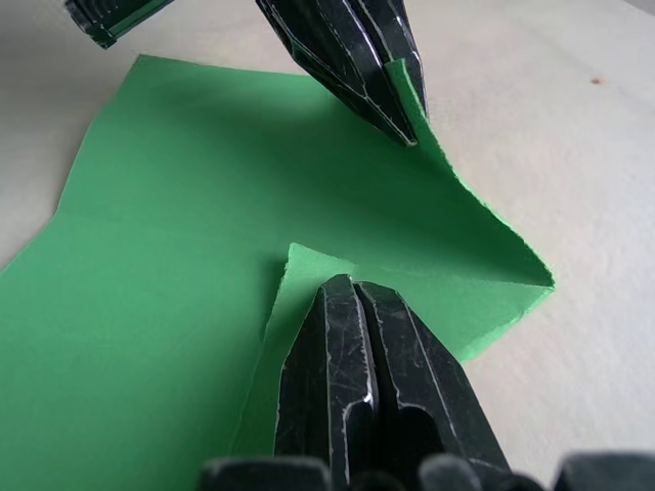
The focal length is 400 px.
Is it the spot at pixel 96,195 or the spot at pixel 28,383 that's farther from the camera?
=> The spot at pixel 96,195.
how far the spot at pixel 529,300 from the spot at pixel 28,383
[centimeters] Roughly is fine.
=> Roughly 12 cm.
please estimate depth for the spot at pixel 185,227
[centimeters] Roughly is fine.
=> Roughly 11 cm.
